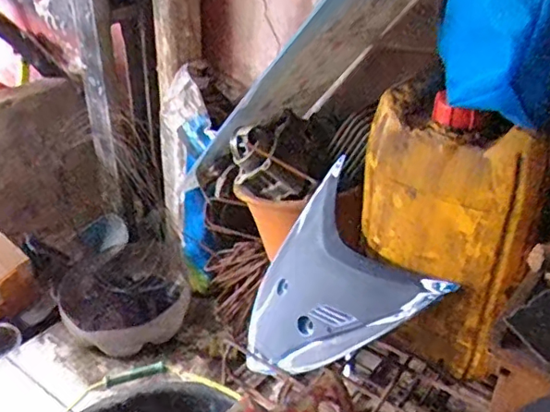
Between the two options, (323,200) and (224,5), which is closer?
(323,200)

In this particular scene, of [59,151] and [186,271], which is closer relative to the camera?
[186,271]

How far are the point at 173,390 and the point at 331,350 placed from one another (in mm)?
220

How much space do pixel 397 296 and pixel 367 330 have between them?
6.7 cm

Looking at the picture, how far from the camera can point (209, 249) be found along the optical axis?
117.7cm

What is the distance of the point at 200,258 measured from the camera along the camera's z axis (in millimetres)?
1189

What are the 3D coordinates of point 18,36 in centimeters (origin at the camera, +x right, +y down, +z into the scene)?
(-59.4, -39.3, 132.9)

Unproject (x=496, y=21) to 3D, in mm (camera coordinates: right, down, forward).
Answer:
(226, -188, 554)

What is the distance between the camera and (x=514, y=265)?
0.656 meters

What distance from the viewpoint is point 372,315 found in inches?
29.16

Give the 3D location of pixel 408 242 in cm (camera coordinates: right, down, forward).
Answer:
(17.4, 4.8, 71.9)

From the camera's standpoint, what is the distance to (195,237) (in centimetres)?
117.9

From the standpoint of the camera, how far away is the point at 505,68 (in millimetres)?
605

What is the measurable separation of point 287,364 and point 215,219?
0.426 meters

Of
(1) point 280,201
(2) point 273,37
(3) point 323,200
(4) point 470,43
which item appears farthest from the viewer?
(2) point 273,37

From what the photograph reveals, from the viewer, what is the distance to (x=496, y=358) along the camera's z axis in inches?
20.38

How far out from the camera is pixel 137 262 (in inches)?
48.28

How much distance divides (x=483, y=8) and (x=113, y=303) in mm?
938

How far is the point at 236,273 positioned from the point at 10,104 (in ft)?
2.219

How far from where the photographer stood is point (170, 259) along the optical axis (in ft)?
4.060

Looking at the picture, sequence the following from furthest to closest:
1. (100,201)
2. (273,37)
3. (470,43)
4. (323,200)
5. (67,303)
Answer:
(100,201), (67,303), (273,37), (323,200), (470,43)

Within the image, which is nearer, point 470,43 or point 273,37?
point 470,43

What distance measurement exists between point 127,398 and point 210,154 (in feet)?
1.405
